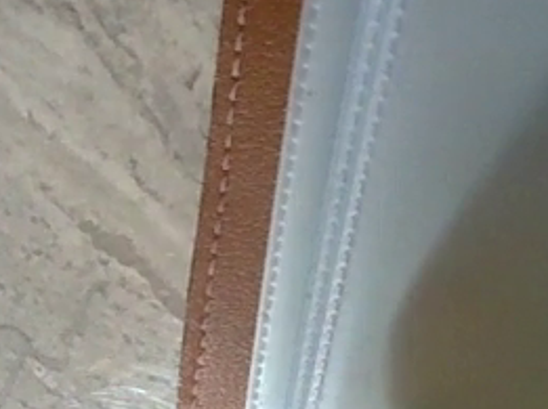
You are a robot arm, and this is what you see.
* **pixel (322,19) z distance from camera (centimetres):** 8.1
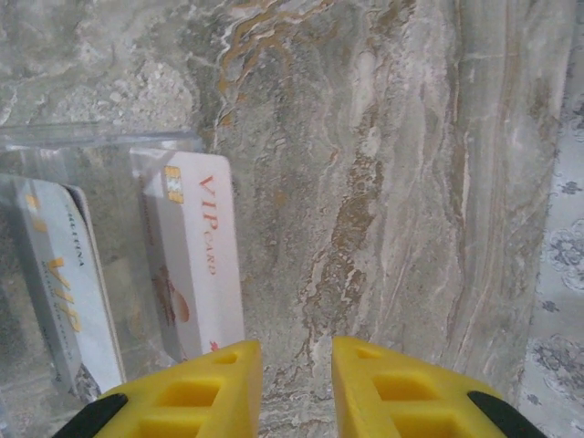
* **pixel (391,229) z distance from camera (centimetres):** 23.1
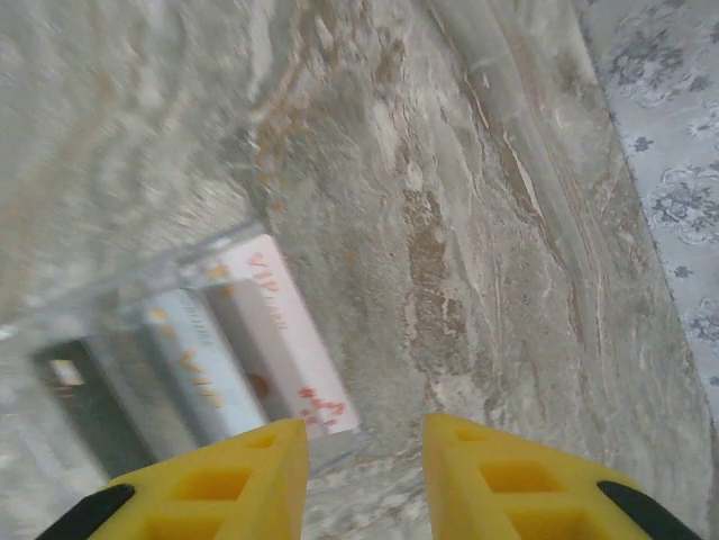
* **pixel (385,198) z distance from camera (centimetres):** 25.7
